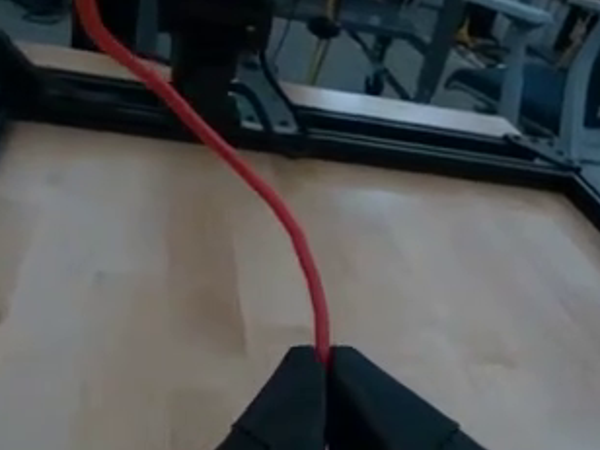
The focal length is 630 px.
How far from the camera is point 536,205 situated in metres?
0.611

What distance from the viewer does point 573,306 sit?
472 mm

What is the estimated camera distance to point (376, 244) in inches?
18.83

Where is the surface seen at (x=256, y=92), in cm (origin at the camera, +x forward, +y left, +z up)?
(58.7, 4.1, 12.0)

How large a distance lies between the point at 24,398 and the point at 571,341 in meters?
0.345

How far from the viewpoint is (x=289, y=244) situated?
1.471 ft

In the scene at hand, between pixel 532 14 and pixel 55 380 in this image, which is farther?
pixel 532 14

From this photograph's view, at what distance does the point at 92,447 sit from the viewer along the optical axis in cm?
27.0

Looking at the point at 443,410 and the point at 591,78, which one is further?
the point at 591,78

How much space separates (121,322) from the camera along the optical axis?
0.342 metres

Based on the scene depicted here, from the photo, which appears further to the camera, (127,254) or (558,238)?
(558,238)

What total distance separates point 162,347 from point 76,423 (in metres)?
0.066

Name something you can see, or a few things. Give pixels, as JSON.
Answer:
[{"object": "wire", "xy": [320, 322]}]

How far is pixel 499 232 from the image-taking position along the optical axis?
1.789ft

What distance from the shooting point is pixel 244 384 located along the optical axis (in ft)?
1.067

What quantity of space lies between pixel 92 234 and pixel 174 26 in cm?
18.7

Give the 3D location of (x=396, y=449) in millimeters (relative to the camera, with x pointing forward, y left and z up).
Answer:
(67, -10, -24)

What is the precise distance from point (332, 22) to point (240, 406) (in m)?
1.064
